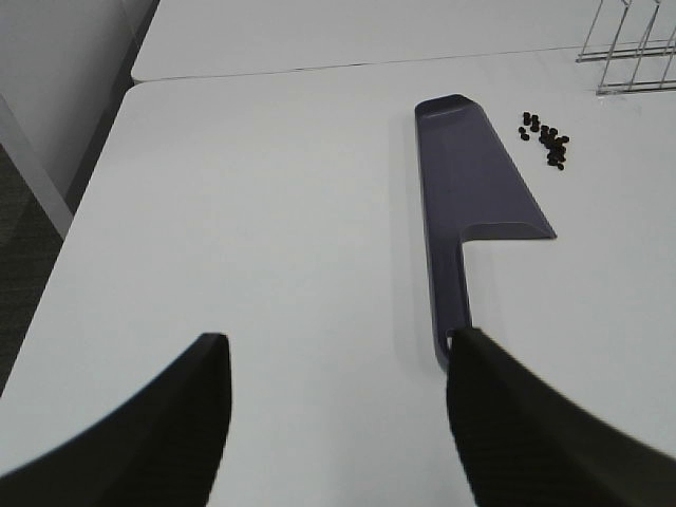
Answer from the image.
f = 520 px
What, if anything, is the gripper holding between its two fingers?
The gripper isn't holding anything.

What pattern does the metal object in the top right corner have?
It has an open grid of thin crossing wires or bars.

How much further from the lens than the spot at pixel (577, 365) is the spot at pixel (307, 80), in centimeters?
Around 24.8 centimeters

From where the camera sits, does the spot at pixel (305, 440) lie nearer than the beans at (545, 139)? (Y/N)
Y

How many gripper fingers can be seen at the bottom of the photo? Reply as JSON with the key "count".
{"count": 2}

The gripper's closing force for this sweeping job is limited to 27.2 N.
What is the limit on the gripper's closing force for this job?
27.2 N

